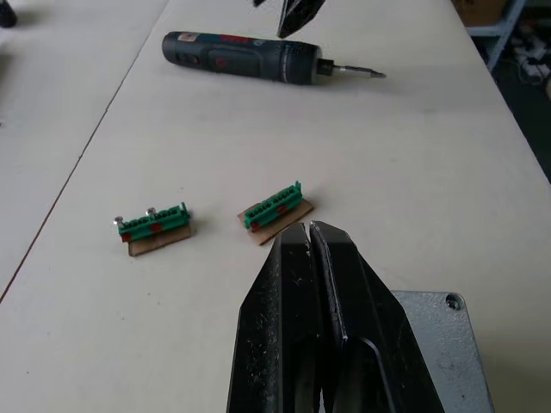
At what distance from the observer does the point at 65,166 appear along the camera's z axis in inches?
11.58

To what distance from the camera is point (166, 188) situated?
0.27 meters

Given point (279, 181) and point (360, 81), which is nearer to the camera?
point (279, 181)

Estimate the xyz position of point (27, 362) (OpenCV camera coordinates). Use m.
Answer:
(-0.148, 0.093, 0.199)

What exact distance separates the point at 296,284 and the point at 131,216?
22.5 centimetres

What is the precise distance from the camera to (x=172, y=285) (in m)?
0.23

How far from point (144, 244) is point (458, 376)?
0.660 feet

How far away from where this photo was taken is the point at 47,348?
0.666 ft

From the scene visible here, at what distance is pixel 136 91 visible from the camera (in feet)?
1.15

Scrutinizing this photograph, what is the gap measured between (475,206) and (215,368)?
210 millimetres

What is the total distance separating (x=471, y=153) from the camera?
279 mm

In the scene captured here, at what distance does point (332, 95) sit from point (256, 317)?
0.30m

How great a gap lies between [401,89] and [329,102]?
7.4 cm

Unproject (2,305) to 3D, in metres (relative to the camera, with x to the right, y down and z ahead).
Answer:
(-0.182, 0.066, 0.222)

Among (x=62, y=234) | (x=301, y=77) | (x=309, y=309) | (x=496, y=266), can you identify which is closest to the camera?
(x=309, y=309)

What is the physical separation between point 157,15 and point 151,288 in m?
0.40

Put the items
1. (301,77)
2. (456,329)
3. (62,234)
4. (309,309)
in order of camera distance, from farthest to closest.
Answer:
1. (301,77)
2. (62,234)
3. (456,329)
4. (309,309)

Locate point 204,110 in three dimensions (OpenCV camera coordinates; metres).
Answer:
(-0.070, -0.092, 0.326)

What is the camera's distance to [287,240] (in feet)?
0.26

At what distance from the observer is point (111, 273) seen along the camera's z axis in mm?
232

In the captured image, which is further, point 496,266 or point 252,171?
point 252,171

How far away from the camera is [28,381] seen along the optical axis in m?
0.19

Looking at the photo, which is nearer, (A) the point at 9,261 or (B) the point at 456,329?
(B) the point at 456,329
